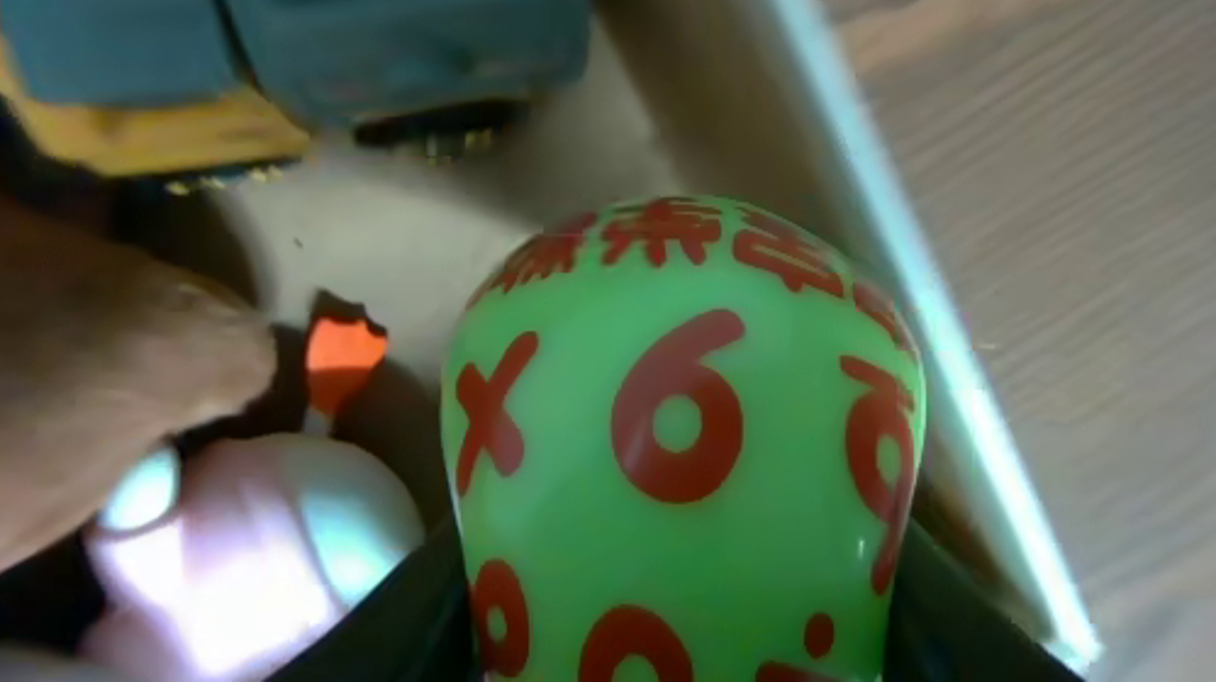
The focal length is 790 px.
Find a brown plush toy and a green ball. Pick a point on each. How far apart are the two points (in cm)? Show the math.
Brown plush toy: at (67, 351), depth ~ 12.0 cm
Green ball: at (685, 386), depth ~ 6.5 cm
Gap in the image plane ~ 9.3 cm
Depth gap = 12.0 - 6.5 = 5.5 cm
Distance = sqrt(gap in the image plane**2 + depth gap**2) = sqrt(9.3**2 + 5.5**2) = 10.8 cm
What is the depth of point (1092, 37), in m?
0.217
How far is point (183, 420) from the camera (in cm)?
13.8
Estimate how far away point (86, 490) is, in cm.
12.6
